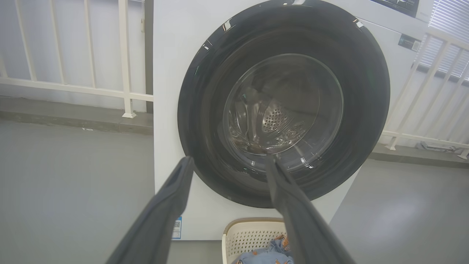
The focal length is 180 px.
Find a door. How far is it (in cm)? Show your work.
Location: (205, 110)
Opposite edges: (177, 104), (388, 104)
Apparent size = 388 − 177 = 211 px
Physical size ≈ 45.1 cm
Depth = focal length × physical size ÷ apparent size = 180 × 45.1 ÷ 211 = 38.5 cm
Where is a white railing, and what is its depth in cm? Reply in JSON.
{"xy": [124, 73], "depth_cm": 103.5}
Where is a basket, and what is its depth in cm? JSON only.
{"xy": [242, 235], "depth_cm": 54.0}
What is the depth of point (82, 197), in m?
0.657
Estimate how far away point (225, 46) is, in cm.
32.4
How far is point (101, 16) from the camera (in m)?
0.912
